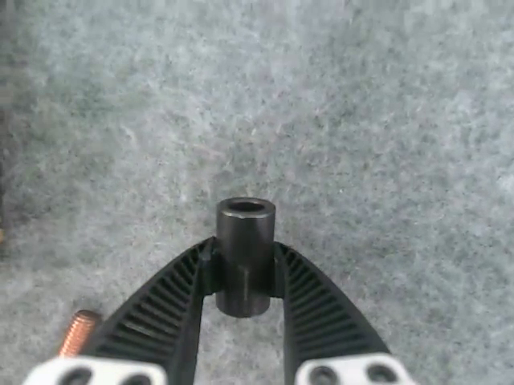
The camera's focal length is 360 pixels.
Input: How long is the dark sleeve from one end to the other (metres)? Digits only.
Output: 0.040
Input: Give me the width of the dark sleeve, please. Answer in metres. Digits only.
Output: 0.017
